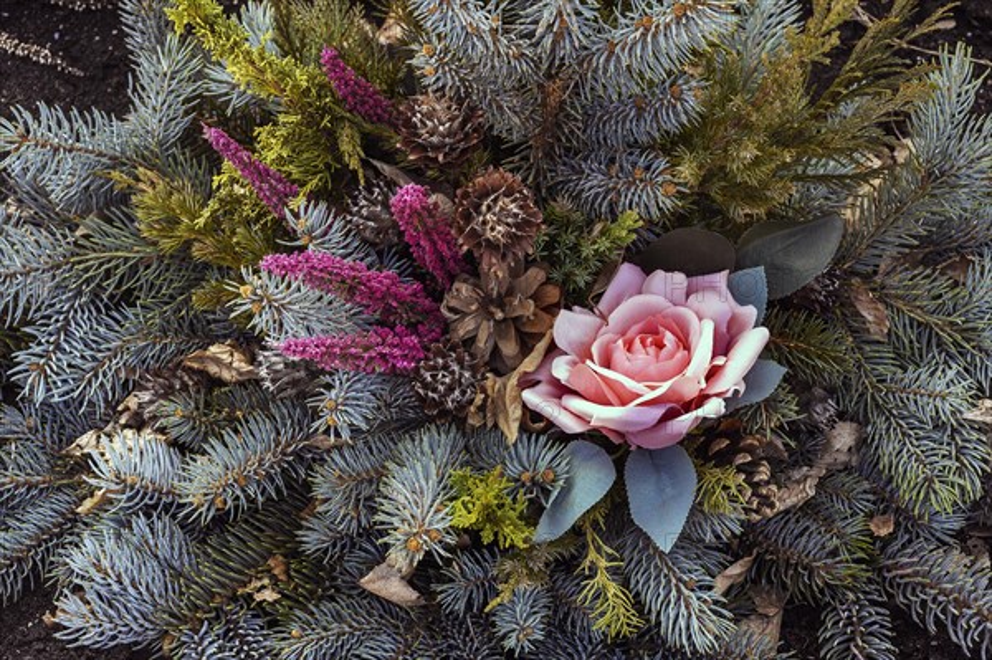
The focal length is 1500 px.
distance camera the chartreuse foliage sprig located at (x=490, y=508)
Somewhere near 63.7 cm.
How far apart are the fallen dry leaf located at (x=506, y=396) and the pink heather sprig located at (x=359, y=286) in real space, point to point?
Looks like 8.5 cm.
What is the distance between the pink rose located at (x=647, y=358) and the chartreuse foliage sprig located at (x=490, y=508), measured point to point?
Estimated: 9.3 cm.
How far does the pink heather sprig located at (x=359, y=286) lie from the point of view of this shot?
That's 61.6 cm.
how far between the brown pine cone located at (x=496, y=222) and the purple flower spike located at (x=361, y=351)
Estimated: 7.7 cm.
